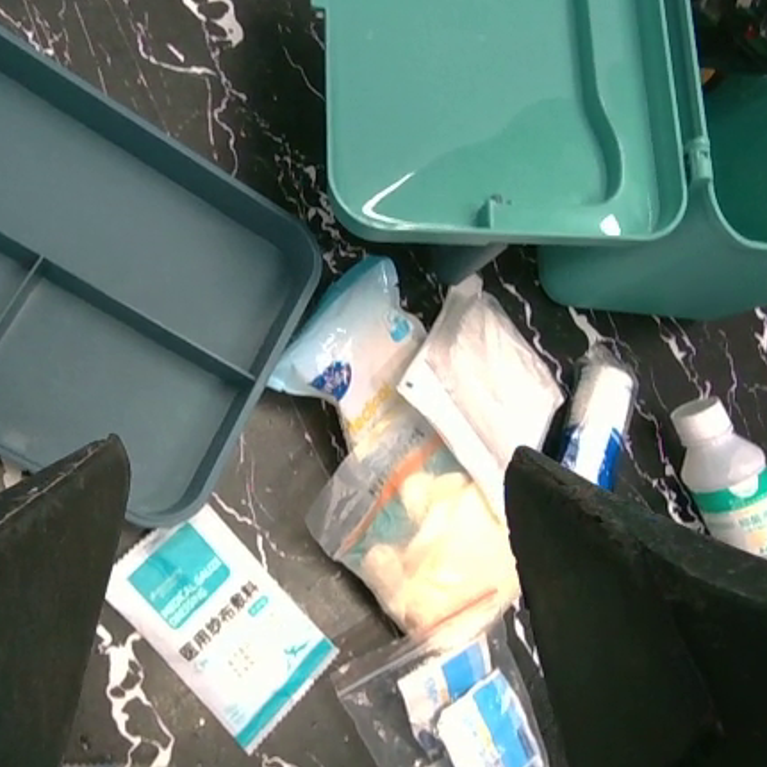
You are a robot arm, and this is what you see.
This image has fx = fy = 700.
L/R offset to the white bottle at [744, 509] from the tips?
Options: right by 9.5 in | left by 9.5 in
right by 9.5 in

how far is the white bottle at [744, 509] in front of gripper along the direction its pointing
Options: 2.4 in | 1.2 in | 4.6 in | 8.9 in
4.6 in

